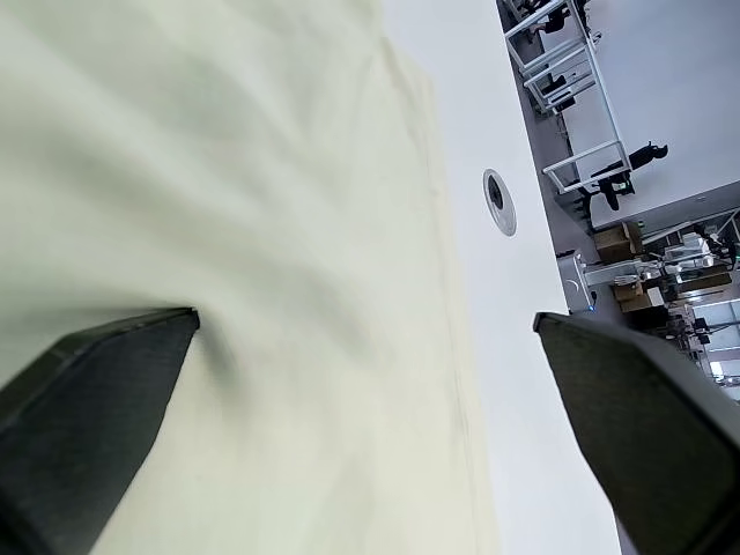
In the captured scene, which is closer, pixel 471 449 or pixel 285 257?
pixel 285 257

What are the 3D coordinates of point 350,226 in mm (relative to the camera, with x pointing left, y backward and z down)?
(7, -147, -30)

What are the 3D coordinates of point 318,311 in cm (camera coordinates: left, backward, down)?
(1.8, -12.4, 0.5)

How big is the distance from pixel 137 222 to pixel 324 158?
0.078 metres

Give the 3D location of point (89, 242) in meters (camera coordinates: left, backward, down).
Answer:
(0.066, -0.083, -0.013)

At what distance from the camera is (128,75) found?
9.6 centimetres

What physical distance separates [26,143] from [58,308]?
0.123ft

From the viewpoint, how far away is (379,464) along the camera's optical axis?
0.429 feet

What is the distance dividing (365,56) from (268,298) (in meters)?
0.156

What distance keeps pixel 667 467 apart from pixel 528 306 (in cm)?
26.0

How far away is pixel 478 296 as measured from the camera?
231mm

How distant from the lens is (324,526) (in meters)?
0.109

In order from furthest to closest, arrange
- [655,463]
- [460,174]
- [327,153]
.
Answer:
[460,174], [327,153], [655,463]

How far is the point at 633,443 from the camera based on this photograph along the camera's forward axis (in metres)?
0.061

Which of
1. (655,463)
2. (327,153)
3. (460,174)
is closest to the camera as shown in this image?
(655,463)

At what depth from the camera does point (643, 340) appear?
0.063 meters

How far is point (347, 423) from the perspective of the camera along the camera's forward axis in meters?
0.124

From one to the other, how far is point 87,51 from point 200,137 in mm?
32

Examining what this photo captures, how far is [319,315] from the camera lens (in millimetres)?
125

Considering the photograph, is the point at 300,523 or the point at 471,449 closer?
the point at 300,523

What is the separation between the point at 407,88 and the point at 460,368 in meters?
0.175

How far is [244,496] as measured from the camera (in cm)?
9.5

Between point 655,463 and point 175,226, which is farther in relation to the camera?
point 175,226
